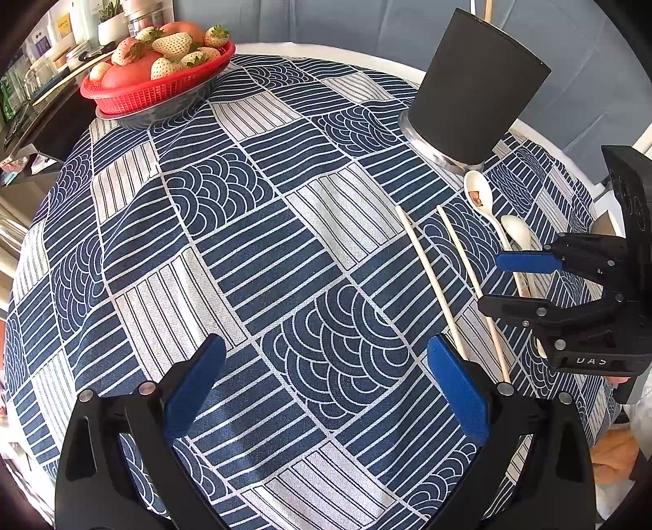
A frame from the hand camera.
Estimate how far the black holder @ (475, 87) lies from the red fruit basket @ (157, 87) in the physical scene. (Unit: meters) They're about 0.271 meters apart.
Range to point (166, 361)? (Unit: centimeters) The camera is 12.3 centimeters from point (166, 361).
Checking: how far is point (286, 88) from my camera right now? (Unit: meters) 0.244 meters or so.
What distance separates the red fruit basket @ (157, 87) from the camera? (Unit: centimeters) It's roughly 13.5 centimeters from the lens.
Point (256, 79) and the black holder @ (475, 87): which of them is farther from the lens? point (256, 79)
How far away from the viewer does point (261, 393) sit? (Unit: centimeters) I'd estimate 12.7 centimeters.
